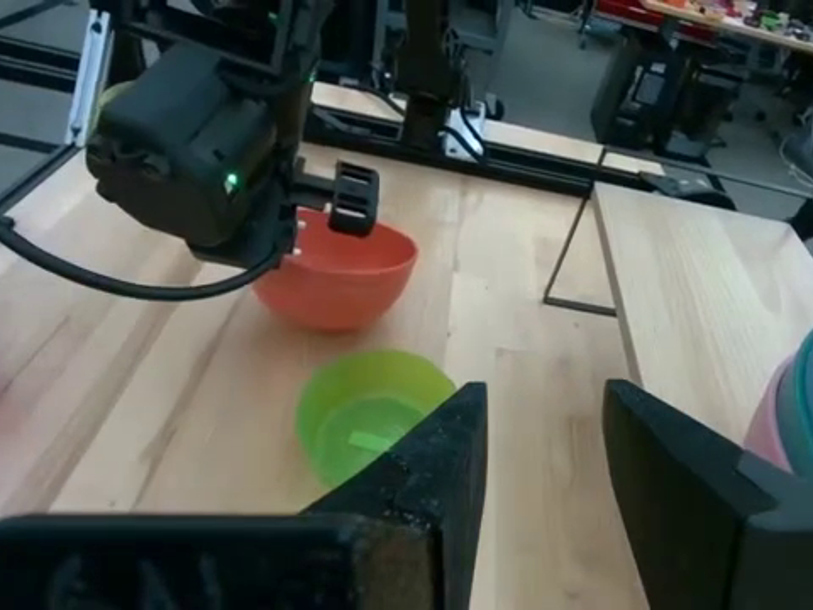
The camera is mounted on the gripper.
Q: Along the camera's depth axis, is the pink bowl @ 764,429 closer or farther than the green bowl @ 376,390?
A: closer
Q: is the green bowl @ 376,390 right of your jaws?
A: No.
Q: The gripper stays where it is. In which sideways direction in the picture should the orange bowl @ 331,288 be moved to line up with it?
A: right
